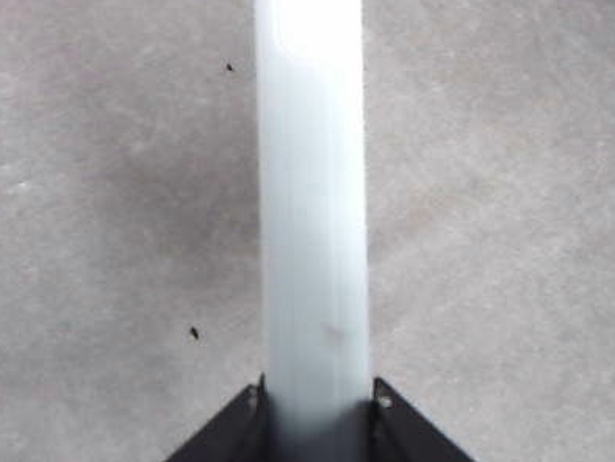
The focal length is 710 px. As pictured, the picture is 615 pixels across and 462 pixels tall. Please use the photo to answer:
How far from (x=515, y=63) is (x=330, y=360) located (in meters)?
0.255

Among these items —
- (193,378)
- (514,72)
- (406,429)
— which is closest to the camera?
(406,429)

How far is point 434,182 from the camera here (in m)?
0.311

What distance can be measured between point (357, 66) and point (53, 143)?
0.724 ft

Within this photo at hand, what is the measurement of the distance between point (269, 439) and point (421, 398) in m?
0.176

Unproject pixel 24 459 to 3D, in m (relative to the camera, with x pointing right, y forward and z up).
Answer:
(-0.107, 0.268, -0.086)

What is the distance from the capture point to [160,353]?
11.12 inches

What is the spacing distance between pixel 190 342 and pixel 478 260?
12.5cm

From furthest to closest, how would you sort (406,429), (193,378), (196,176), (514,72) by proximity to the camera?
1. (514,72)
2. (196,176)
3. (193,378)
4. (406,429)

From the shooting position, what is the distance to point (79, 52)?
1.057 ft

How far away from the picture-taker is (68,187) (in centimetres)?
30.2

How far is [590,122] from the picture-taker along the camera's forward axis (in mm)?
324

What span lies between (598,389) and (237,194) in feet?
0.558

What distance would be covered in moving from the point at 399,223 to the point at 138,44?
0.142 meters

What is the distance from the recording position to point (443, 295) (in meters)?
0.296

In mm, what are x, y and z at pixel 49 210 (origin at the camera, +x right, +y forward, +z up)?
(-107, 299, 8)

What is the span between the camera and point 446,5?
1.112ft

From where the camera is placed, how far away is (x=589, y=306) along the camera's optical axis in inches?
11.73

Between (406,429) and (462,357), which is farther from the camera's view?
(462,357)

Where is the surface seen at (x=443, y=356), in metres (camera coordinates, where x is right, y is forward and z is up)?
(0.056, 0.288, -0.051)

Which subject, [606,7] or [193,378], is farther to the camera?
[606,7]

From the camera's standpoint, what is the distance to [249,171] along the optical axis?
30.8 centimetres

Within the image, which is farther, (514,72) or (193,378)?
(514,72)
